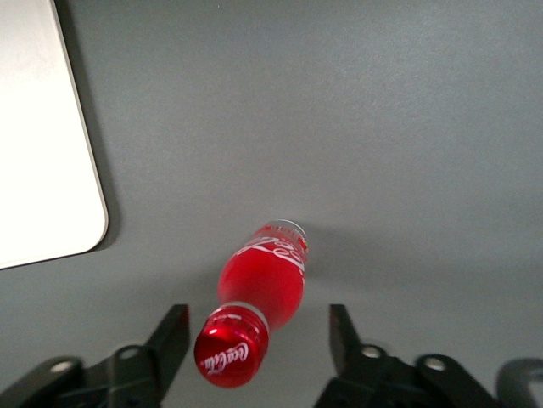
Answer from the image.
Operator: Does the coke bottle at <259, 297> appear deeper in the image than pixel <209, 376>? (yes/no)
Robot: Yes
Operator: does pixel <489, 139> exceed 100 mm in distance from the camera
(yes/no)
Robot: Yes
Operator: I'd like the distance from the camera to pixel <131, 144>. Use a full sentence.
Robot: Measured from the camera, pixel <131, 144> is 311 mm away.
